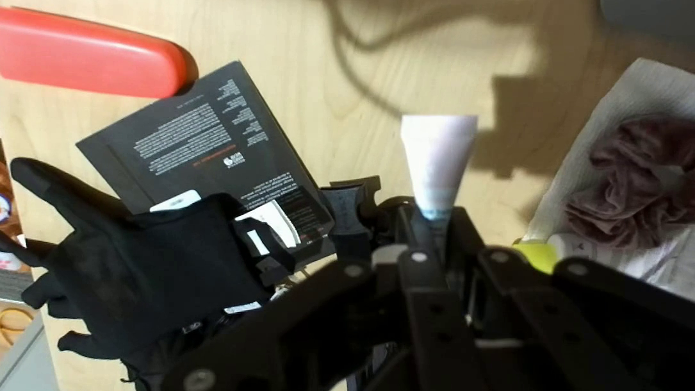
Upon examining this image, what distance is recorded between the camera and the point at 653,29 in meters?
0.26

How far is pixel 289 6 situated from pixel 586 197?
0.751 feet

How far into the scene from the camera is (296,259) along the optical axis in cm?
36.4

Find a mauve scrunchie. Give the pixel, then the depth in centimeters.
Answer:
(655, 181), 29.5 centimeters

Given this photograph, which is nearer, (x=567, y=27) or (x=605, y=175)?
(x=567, y=27)

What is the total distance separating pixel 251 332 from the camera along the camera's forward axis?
0.320 feet

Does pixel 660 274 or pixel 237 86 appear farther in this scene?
pixel 660 274

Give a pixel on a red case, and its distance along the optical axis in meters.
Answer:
(85, 54), 0.275 meters

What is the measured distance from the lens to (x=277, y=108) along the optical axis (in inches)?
12.06

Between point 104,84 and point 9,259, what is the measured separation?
0.825 feet

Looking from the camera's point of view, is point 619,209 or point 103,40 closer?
point 103,40

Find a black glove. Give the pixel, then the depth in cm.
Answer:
[175,277], 33.8 cm

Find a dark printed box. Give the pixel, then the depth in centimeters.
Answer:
[214, 156], 32.0 centimeters

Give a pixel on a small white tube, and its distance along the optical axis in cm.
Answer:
(437, 156), 15.8 cm

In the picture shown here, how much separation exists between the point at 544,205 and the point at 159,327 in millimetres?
294

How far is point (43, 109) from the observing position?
31.4 centimetres

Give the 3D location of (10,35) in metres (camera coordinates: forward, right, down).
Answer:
(0.269, -0.191, -0.091)

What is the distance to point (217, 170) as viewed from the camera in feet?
1.07

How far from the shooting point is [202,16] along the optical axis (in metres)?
0.28

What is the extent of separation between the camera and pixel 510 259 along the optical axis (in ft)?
0.42

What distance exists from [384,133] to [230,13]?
4.71 inches

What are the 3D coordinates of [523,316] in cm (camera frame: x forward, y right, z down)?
(10.0, 3.7, 2.6)
